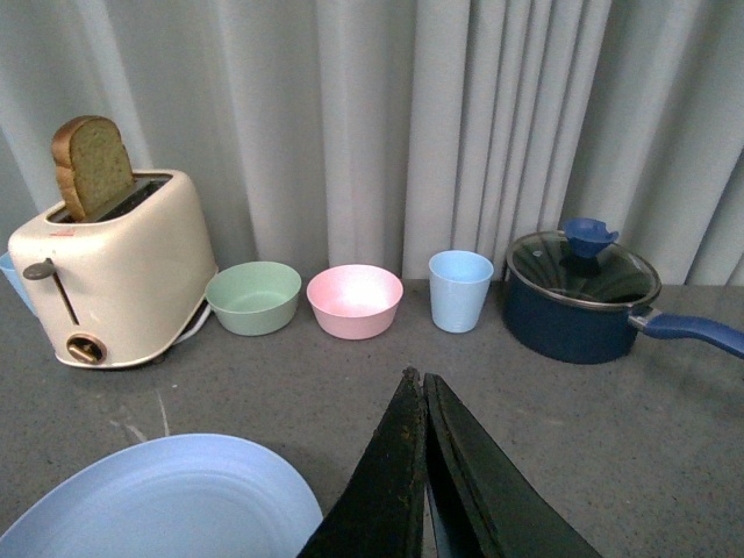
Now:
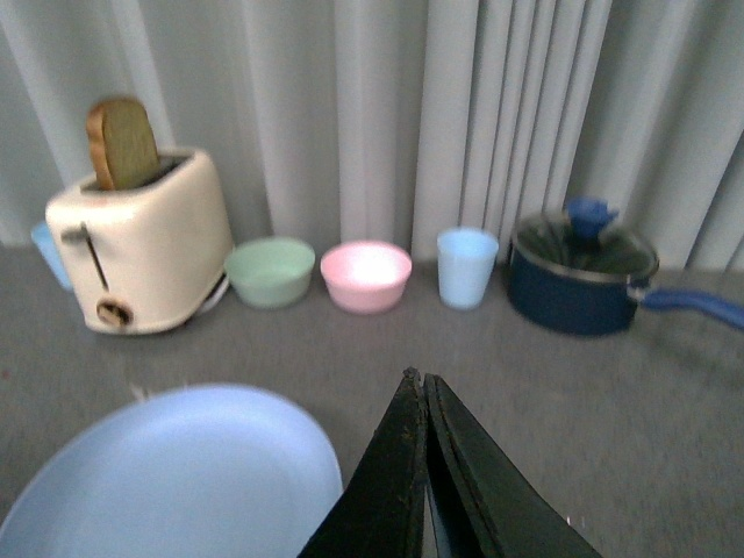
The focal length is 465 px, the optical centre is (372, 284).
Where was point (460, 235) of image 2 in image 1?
[453, 257]
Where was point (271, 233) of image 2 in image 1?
[255, 254]
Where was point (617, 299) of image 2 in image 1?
[617, 325]
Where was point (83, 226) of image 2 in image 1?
[49, 259]
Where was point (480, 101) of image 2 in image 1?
[472, 117]
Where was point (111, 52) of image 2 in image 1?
[81, 67]
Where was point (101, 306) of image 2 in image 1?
[71, 341]
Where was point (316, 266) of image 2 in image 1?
[303, 291]
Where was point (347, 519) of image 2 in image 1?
on the gripper
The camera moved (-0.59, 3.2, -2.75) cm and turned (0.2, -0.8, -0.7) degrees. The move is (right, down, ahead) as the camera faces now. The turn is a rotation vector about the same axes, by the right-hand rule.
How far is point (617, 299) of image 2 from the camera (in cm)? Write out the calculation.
In image 1: (617, 325)
Lens distortion: small
Without the rotation = (617, 325) rotated by (-0.2, 0.8, 0.7) degrees = (625, 330)
Parallax in y = 330 − 299 = 31 px
Pixels from centre = 330 − 284 = 46 px
Depth = (focal length × move down − pixels from centre × move ahead) / parallax = (465 × 3.2 − 46 × (-2.75)) / 31 = (1488 − (-126.5)) / 31 = 1614.5 / 31 = 52.1 cm
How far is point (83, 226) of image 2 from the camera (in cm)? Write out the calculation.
In image 1: (49, 259)
Lens distortion: small
Without the rotation = (49, 259) rotated by (-0.2, 0.8, 0.7) degrees = (59, 257)
Parallax in y = 257 − 226 = 31 px
Pixels from centre = 257 − 284 = -27 px
Depth = (focal length × move down − pixels from centre × move ahead) / parallax = (465 × 3.2 − (-27) × (-2.75)) / 31 = (1488 − 74.25) / 31 = 1413.75 / 31 = 45.6 cm
